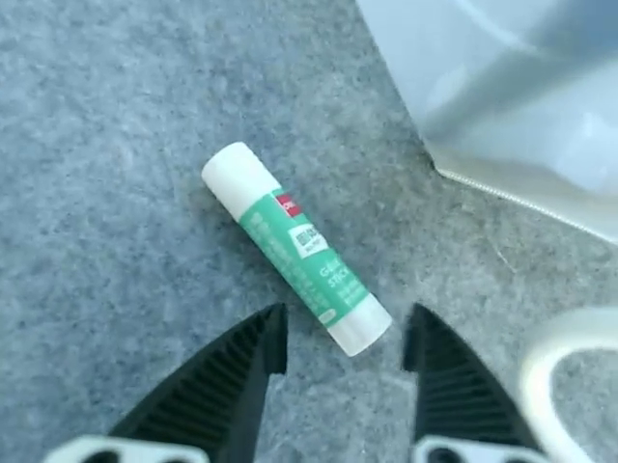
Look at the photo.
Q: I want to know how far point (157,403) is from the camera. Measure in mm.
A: Approx. 85mm
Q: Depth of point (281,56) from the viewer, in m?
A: Approx. 0.188m
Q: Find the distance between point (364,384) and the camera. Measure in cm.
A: Approx. 15.1cm
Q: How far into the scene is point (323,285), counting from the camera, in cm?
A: Approx. 14.1cm
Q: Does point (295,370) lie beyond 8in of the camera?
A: No
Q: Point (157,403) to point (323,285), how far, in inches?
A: Approx. 2.6in
